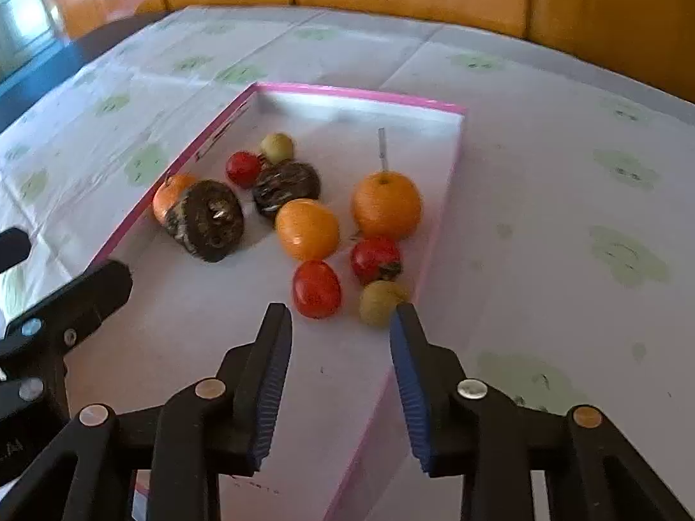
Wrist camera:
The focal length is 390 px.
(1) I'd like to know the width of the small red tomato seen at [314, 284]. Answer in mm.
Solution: 25 millimetres
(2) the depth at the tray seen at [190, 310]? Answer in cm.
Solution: 21.5 centimetres
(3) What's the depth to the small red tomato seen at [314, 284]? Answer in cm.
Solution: 19.4 centimetres
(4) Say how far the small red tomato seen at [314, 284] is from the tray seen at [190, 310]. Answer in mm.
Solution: 82 millimetres
